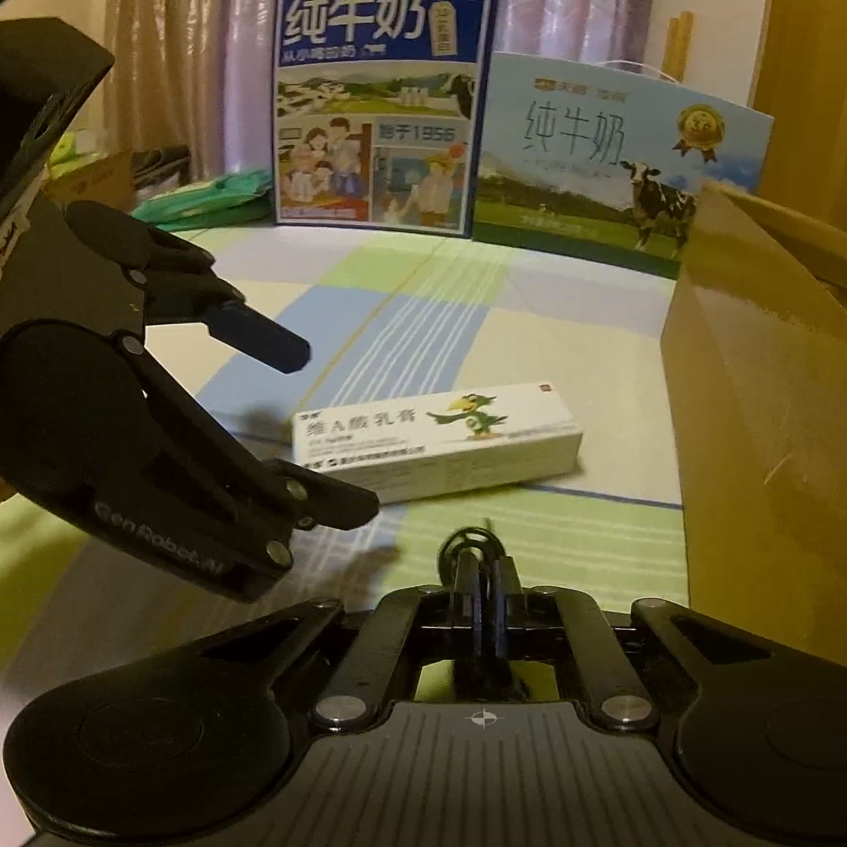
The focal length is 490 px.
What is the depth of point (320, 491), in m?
0.15
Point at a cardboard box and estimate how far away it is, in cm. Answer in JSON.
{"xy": [427, 445], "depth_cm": 20.0}
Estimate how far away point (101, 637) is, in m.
0.14
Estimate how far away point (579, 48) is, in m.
0.94
